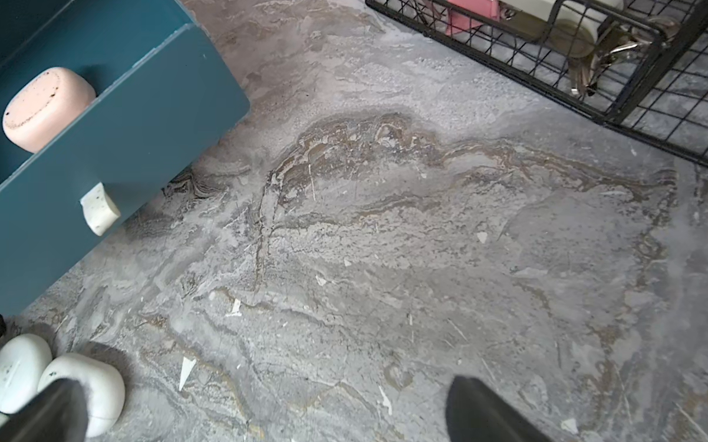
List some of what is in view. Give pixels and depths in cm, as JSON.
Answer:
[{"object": "open drawer", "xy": [19, 217], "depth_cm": 15.9}]

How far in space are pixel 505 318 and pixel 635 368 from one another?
2.07 inches

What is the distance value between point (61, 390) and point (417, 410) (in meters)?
0.183

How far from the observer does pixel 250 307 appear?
0.260 meters

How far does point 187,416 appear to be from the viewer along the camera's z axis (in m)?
0.247

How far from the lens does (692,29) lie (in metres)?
0.177

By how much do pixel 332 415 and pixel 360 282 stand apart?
7.0 centimetres

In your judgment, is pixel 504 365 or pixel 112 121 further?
pixel 504 365

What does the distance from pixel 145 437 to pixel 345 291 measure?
157mm

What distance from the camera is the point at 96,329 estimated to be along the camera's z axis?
27.8cm

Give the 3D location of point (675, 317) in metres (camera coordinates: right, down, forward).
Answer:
(0.143, 0.039, 0.223)

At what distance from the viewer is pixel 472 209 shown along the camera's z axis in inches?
9.94

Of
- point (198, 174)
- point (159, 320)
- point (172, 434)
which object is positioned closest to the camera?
point (172, 434)

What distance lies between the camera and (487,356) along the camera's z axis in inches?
9.07

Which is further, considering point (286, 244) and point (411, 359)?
point (286, 244)

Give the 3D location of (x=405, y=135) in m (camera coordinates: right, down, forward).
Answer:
(0.032, -0.054, 0.274)

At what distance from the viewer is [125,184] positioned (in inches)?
7.36

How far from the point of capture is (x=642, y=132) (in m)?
0.245
